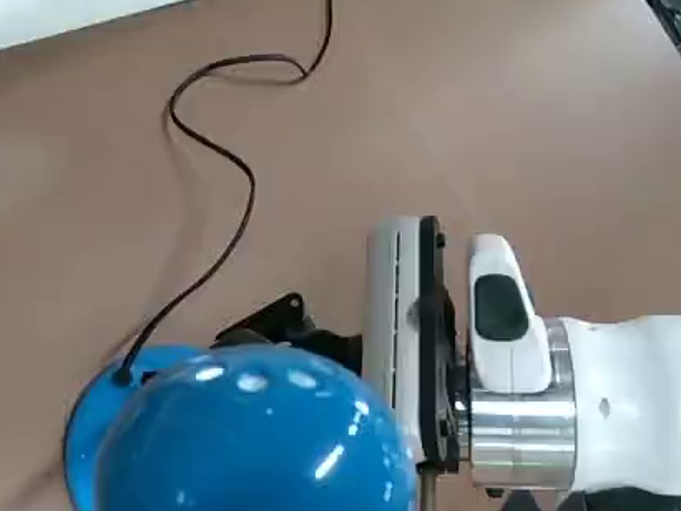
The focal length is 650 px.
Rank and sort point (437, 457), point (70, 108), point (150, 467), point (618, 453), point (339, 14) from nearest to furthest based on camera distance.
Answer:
1. point (150, 467)
2. point (437, 457)
3. point (618, 453)
4. point (70, 108)
5. point (339, 14)

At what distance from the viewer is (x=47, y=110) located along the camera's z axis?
1.497 feet

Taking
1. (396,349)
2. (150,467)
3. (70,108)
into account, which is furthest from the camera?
(70,108)

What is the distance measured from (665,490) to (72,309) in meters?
0.352

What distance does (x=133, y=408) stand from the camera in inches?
4.52

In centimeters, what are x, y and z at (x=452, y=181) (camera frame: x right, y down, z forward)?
(11.8, -7.8, 69.7)

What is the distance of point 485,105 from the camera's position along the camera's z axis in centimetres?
78.7

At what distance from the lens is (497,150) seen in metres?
0.767

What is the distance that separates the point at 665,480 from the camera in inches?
11.38

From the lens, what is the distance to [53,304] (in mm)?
406

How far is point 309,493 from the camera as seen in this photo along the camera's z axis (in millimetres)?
101

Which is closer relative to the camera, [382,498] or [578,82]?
[382,498]

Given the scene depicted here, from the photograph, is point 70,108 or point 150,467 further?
point 70,108

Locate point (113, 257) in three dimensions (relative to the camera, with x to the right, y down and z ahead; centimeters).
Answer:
(-15.9, 0.2, 44.3)

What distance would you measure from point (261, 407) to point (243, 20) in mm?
560

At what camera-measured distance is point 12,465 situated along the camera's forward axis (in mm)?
358

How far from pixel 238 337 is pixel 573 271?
0.514 metres

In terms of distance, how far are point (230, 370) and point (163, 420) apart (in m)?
0.014

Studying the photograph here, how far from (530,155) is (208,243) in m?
0.470

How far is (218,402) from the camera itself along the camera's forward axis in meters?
0.108

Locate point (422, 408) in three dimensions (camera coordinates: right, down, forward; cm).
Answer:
(3.1, 5.9, 24.7)

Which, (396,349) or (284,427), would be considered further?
(396,349)

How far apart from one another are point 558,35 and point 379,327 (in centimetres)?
83.3
